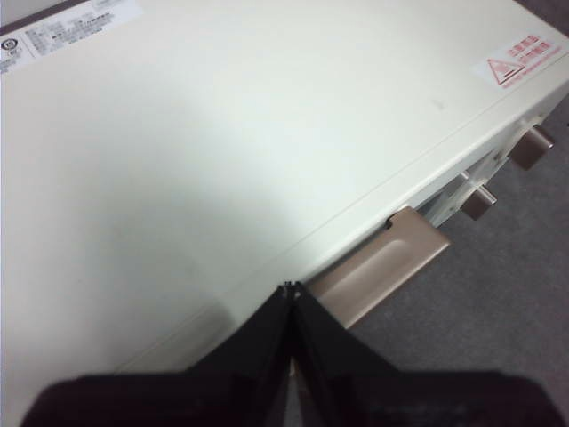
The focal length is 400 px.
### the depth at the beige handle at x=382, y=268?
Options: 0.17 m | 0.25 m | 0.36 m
0.17 m

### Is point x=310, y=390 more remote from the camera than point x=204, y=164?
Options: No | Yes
No

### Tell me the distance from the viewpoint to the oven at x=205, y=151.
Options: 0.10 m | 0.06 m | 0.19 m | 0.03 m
0.19 m

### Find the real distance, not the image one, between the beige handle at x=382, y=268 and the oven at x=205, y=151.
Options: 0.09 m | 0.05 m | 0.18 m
0.09 m

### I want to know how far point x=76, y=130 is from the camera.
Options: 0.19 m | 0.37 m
0.19 m

